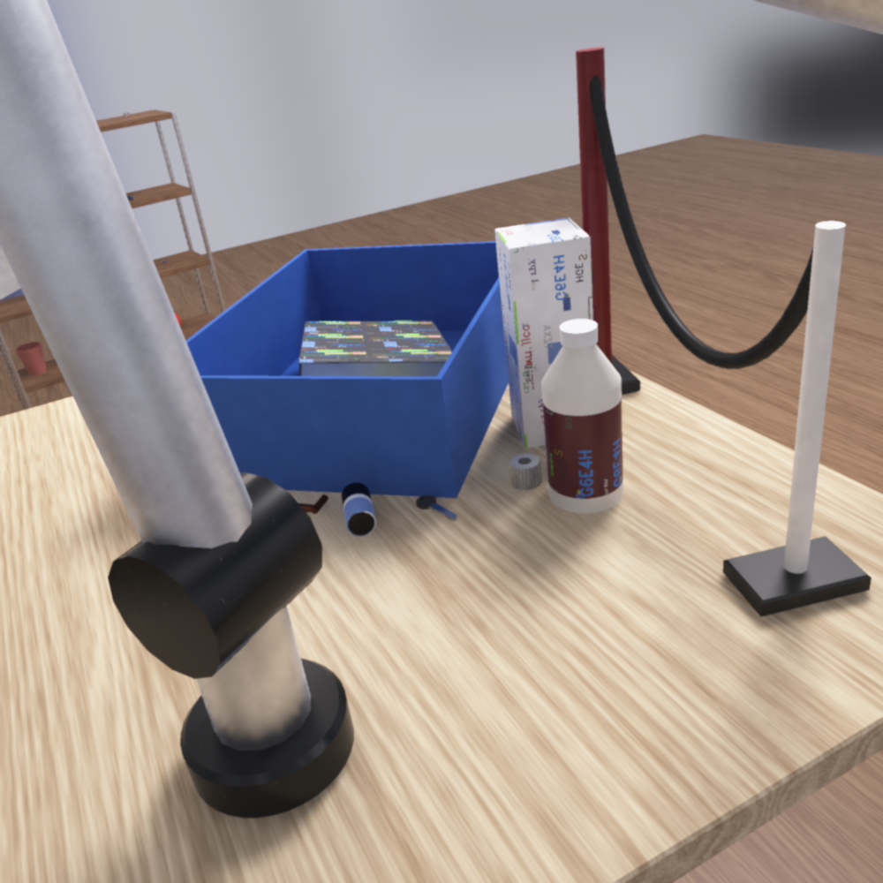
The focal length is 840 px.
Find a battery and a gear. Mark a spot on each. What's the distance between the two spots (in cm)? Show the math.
Battery: pixel (358, 509), depth ≈ 72.3 cm
Gear: pixel (525, 471), depth ≈ 75.8 cm
Difference across the image ≈ 15.0 cm
Depth difference = 75.8 − 72.3 = 3.5 cm
Total distance = √(difference across the image² + depth difference²) = √(15.0² + 3.5²) = 15.4 cm
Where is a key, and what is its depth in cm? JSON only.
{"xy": [434, 507], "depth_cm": 75.5}
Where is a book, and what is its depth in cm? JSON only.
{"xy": [373, 349], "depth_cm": 90.8}
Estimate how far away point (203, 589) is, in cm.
41.5
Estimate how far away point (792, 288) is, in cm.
351.2
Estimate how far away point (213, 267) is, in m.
2.547
